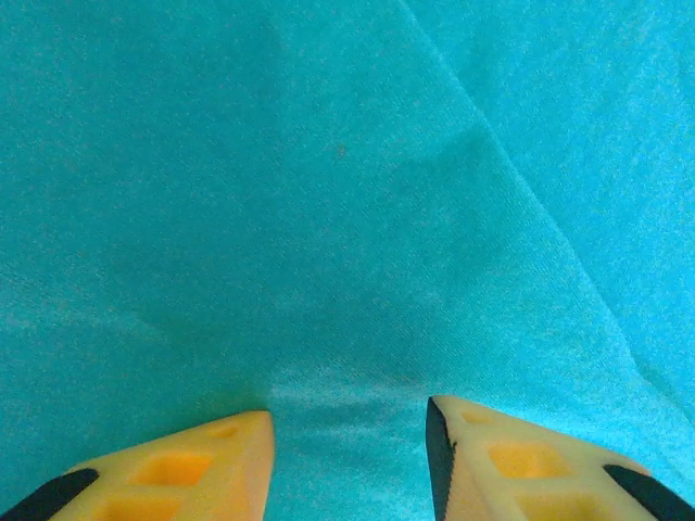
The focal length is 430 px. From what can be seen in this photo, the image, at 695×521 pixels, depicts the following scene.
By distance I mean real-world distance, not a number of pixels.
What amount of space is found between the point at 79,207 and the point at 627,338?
130 millimetres

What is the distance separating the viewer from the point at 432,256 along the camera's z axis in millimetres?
90

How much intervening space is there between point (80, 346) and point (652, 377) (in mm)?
143

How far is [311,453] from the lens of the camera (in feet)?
0.33

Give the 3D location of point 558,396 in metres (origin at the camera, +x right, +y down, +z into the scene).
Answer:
(0.056, 0.035, 0.110)

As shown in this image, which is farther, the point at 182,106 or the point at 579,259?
the point at 579,259

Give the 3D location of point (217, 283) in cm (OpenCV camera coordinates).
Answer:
(-2.3, 0.4, 8.0)

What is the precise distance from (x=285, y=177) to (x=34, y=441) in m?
0.07

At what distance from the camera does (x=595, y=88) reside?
8.7 centimetres

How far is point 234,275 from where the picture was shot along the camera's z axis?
80 millimetres

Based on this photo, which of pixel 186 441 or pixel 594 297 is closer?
pixel 186 441

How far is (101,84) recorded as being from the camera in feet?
0.21

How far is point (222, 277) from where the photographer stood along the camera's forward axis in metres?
0.08

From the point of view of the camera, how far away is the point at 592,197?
0.314ft

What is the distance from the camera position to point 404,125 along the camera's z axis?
7.9cm

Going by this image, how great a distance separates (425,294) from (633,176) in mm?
55

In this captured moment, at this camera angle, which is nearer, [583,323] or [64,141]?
[64,141]
